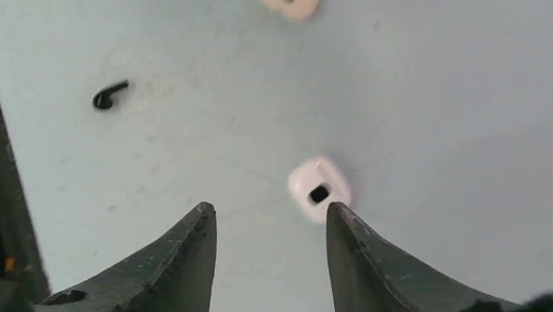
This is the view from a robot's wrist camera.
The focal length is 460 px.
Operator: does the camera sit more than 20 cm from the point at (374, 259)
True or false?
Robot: false
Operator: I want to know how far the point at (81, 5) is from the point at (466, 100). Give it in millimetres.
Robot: 354 mm
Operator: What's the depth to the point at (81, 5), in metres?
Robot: 0.354 m
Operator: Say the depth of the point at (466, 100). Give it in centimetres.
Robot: 44.4 cm
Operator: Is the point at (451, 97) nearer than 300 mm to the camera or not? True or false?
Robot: false
